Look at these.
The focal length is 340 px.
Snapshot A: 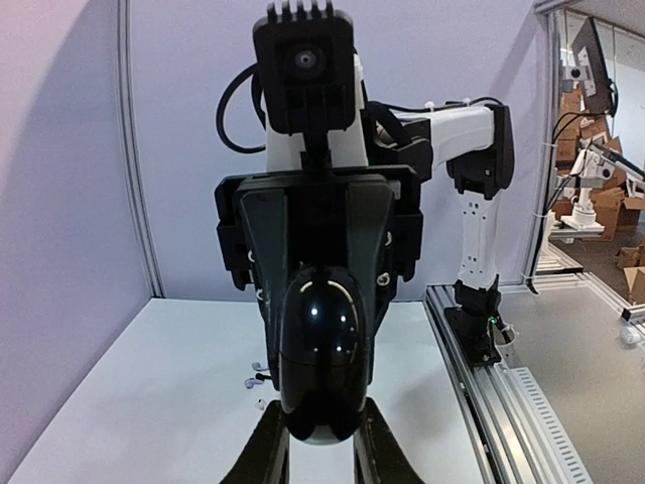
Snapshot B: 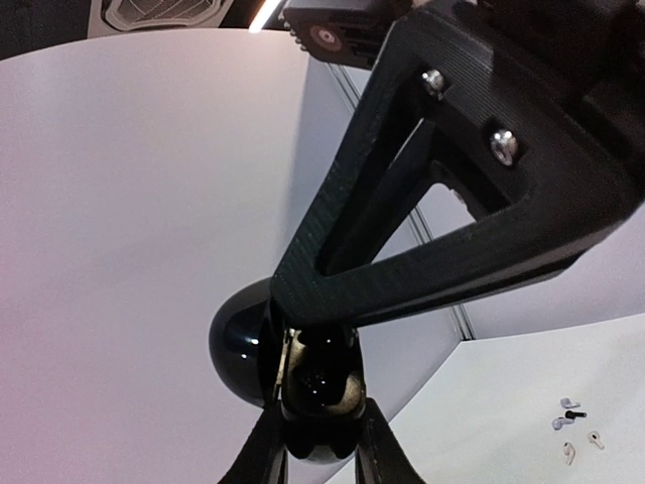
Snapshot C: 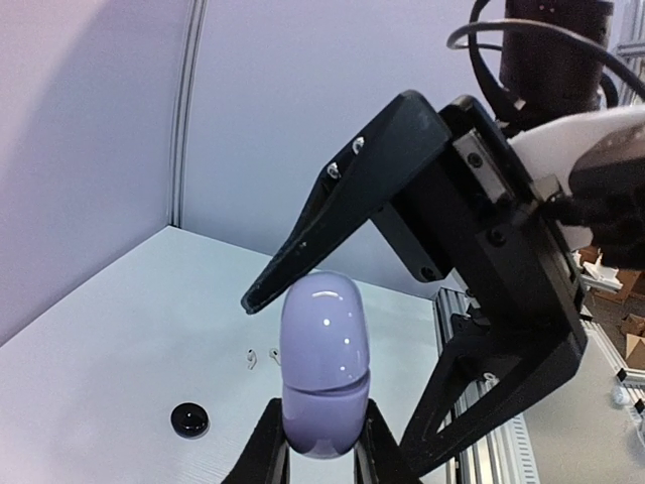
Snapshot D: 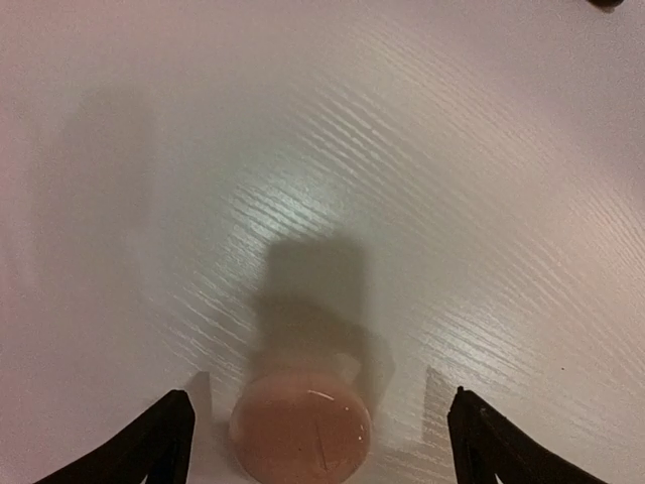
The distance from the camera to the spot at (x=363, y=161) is 12.5 centimeters.
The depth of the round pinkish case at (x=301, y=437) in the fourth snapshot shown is 9.5 centimeters.
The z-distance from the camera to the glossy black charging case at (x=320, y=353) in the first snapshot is 7.3 centimeters.
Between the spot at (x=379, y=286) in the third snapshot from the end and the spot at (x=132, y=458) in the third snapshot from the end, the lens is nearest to the spot at (x=379, y=286) in the third snapshot from the end.
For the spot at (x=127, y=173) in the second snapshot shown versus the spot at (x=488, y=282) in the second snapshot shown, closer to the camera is the spot at (x=488, y=282) in the second snapshot shown.
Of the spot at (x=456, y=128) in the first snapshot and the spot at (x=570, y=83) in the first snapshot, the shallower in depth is the spot at (x=456, y=128) in the first snapshot.
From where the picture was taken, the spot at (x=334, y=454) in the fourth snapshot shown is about 9.4 centimeters away.
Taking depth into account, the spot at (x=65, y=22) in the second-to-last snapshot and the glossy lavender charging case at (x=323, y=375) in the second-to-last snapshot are 60.6 centimeters apart.
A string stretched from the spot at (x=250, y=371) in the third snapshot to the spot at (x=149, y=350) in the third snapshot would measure 16.5 centimeters.
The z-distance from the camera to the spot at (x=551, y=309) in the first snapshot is 71.1 centimeters.
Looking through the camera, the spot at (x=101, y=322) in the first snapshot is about 64.0 centimeters away.
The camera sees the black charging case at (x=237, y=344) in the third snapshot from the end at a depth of 8.0 centimeters.
